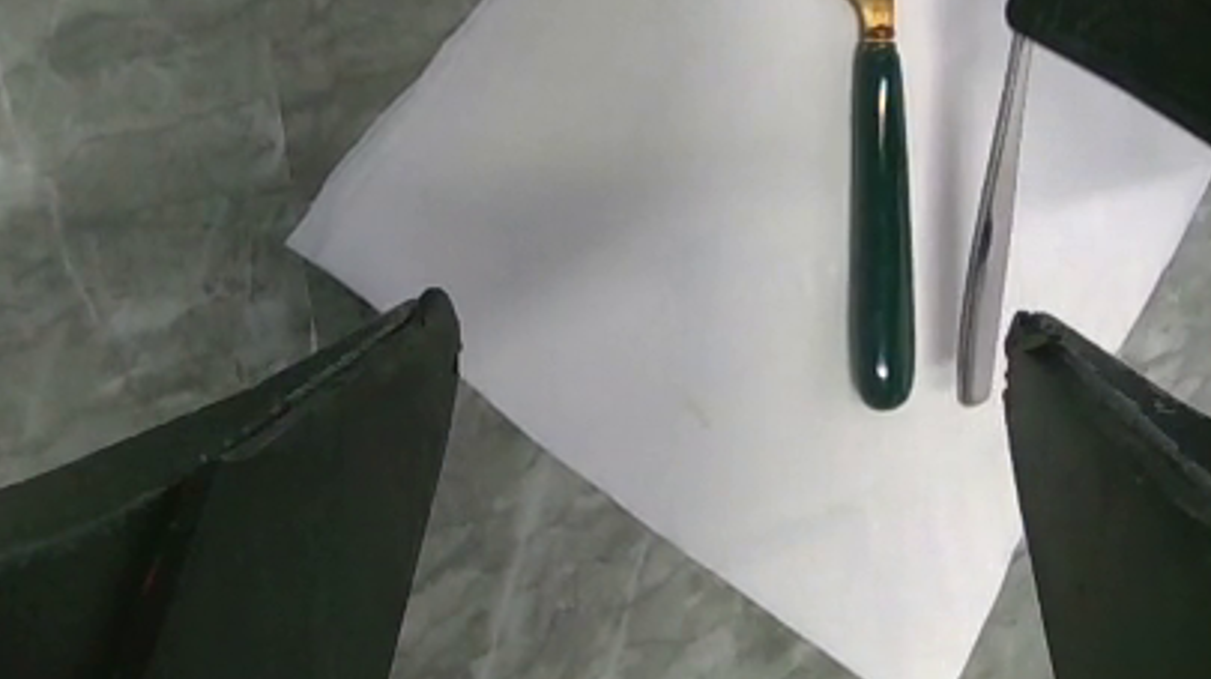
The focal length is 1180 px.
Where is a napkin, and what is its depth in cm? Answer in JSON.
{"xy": [614, 163], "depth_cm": 22.8}
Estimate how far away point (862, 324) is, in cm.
26.5
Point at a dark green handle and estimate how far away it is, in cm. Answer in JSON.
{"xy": [880, 157], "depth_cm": 25.9}
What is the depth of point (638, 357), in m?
0.236
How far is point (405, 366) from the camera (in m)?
0.130
